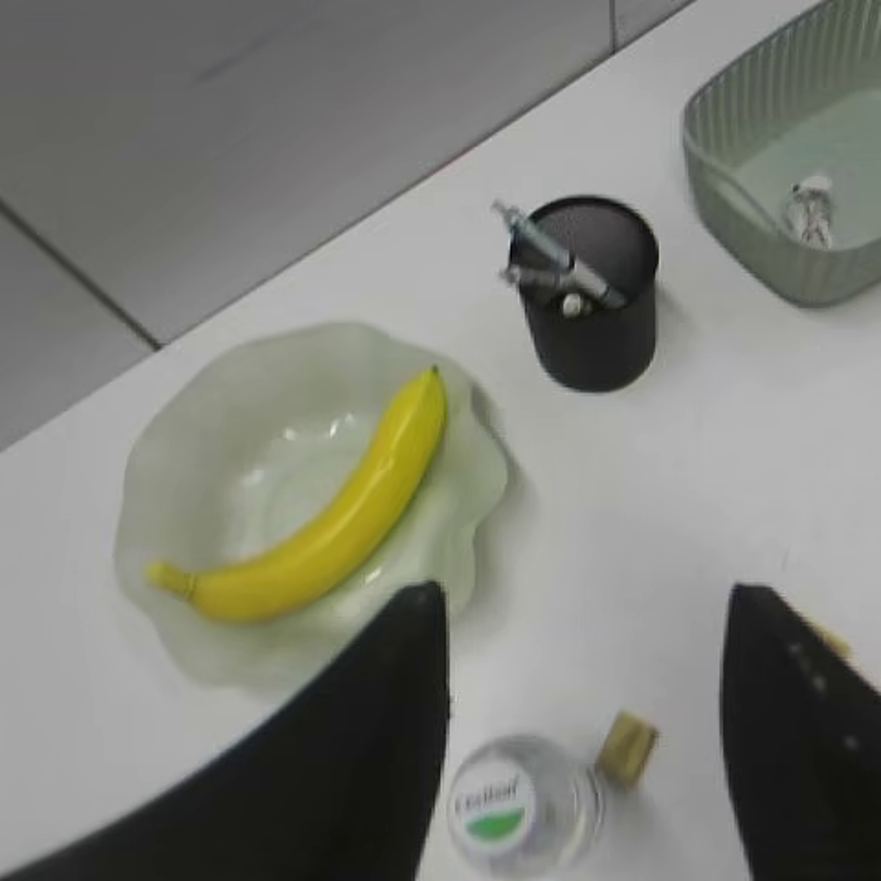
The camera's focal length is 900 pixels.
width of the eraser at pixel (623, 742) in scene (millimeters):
24
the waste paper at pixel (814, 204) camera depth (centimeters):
57.1
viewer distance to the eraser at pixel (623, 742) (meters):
0.461
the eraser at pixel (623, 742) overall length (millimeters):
35
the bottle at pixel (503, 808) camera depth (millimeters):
309
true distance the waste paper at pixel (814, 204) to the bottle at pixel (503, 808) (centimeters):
41.2
